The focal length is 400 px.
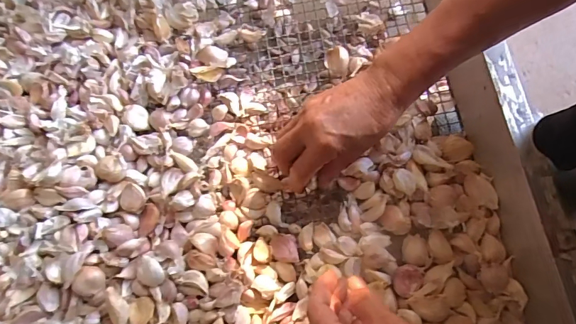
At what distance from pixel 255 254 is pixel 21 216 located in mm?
238

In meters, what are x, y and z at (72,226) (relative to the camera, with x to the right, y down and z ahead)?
(-0.216, 0.064, 0.401)

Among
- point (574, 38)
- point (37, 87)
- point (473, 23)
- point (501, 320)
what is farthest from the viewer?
point (574, 38)

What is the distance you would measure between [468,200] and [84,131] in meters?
0.41

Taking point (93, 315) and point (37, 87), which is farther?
point (37, 87)

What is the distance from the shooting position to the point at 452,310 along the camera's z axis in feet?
1.25

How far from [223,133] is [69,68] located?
0.19 m

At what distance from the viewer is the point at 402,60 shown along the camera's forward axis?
0.36m

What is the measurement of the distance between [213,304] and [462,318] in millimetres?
238

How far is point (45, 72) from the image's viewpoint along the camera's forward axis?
449 millimetres

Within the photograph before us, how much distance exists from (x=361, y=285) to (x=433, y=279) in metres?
0.11

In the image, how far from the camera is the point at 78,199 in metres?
0.41

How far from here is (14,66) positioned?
0.45m

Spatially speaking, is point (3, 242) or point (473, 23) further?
point (3, 242)

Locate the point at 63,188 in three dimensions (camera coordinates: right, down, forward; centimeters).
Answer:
(-22.7, 2.7, 40.7)

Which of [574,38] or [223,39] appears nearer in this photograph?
[223,39]

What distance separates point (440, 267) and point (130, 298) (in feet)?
1.02

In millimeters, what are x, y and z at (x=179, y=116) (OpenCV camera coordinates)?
(-126, -52, 464)

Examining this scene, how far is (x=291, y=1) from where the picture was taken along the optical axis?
1.635 ft

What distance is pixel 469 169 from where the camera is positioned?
423 mm

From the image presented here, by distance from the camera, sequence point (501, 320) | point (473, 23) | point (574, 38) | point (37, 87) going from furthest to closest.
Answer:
1. point (574, 38)
2. point (37, 87)
3. point (501, 320)
4. point (473, 23)

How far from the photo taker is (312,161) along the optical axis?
37.3 cm

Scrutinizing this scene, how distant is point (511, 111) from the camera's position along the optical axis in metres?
0.37
